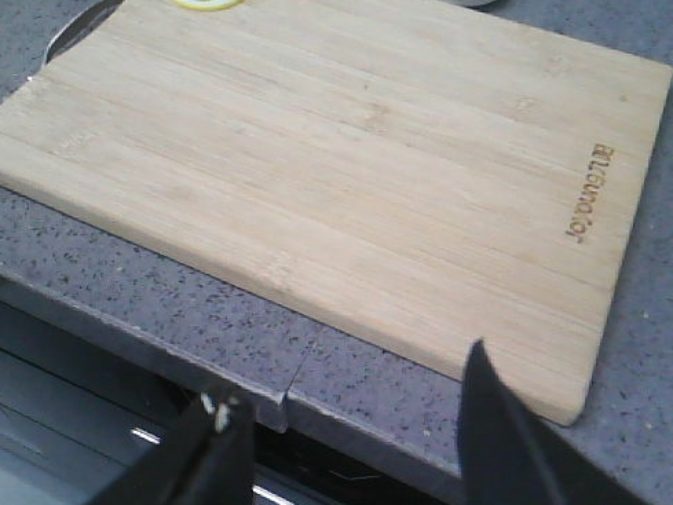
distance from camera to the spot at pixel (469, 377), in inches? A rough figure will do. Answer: 4 in
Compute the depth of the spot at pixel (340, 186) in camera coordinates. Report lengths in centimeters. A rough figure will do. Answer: 34 cm
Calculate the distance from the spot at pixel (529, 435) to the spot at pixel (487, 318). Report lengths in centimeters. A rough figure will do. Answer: 21 cm
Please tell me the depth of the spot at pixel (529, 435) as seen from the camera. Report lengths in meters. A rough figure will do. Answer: 0.09 m
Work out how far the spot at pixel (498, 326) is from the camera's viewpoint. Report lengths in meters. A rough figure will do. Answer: 0.30 m
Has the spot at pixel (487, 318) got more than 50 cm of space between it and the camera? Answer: No
